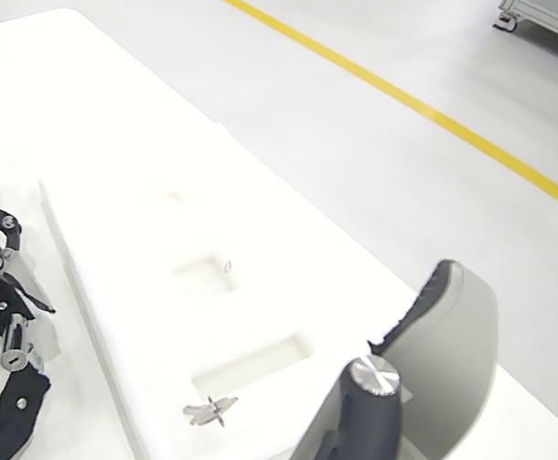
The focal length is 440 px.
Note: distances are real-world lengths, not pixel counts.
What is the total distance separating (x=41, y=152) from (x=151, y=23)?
5.990 feet

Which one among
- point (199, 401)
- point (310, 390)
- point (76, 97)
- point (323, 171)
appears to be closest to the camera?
point (199, 401)

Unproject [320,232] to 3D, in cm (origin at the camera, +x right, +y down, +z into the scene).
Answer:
(3.4, 0.4, 42.6)

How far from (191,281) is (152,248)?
1.73 inches

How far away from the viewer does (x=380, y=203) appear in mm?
1537

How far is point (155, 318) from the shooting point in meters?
0.317

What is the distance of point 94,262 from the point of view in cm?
33.0

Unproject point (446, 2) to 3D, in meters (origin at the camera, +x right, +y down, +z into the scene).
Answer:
(0.993, -1.373, 3.000)

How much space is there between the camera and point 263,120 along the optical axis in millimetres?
1693

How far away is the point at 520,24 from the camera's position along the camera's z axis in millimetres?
3020

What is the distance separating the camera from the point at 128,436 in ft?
0.947

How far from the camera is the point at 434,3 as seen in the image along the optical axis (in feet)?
9.655

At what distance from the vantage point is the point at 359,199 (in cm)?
152.5

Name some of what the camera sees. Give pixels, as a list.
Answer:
- key [210,412]

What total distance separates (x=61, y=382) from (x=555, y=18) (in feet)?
10.152

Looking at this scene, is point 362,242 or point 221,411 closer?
point 221,411

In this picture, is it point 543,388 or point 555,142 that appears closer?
point 543,388

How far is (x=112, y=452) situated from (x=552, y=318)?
55.27 inches
